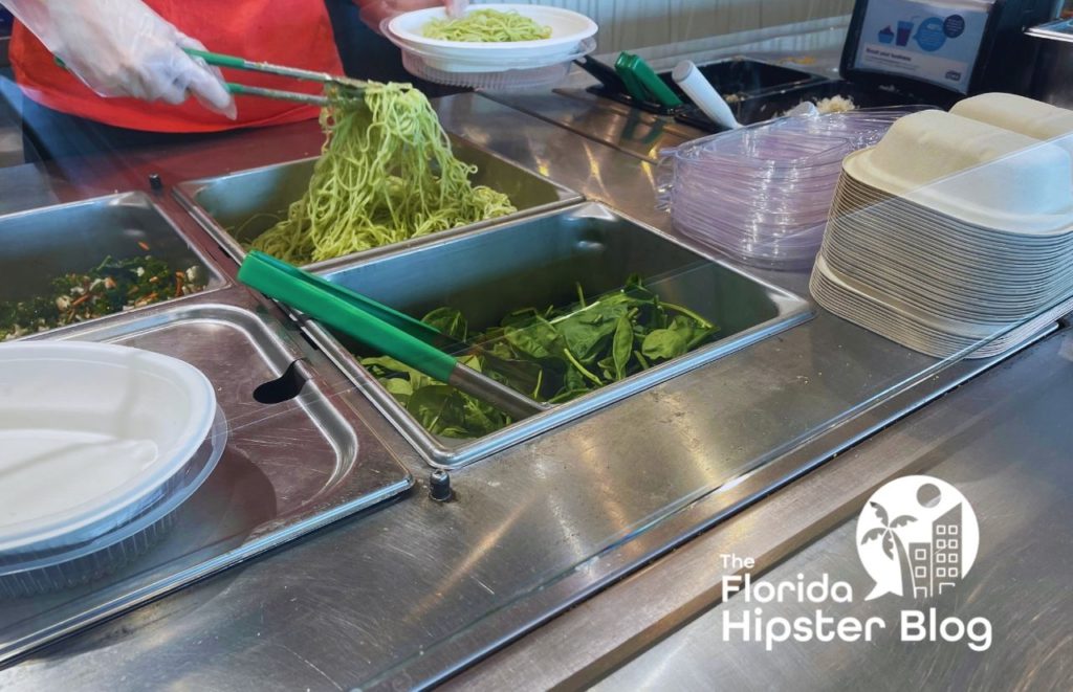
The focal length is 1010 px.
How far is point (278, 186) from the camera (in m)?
0.95
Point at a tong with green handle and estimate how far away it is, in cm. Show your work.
Position in the image: (275, 70)
Opposite edges: (56, 57), (363, 91)
Size in pixels = sqrt((363 - 56)^2 + (91 - 57)^2) = 309 px
Real size: about 26.7 cm
Distance from the camera = focal length * real size / size in pixels = 1010 * 26.7 / 309 = 87.3 cm
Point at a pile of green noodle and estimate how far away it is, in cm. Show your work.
Position in the image: (378, 180)
Opposite edges: (253, 242), (450, 148)
Size in pixels = sqrt((450 - 253)^2 + (242 - 148)^2) = 218 px
Real size: about 19.3 cm
Distance from the camera = focal length * real size / size in pixels = 1010 * 19.3 / 218 = 89.4 cm
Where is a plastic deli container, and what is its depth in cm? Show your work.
Position in the image: (767, 183)
Opposite edges: (675, 222), (918, 108)
Size in pixels = sqrt((918 - 675)^2 + (222 - 108)^2) = 268 px
Real size: about 21.6 cm
Distance from the camera = focal length * real size / size in pixels = 1010 * 21.6 / 268 = 81.4 cm
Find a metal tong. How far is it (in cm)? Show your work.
Position in the image: (382, 330)
Opposite edges: (242, 262), (545, 409)
Size in pixels = sqrt((545 - 242)^2 + (409 - 262)^2) = 337 px
Real size: about 21.8 cm
Distance from the camera = focal length * real size / size in pixels = 1010 * 21.8 / 337 = 65.3 cm
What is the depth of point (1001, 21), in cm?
98.9
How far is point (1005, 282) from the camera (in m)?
0.65
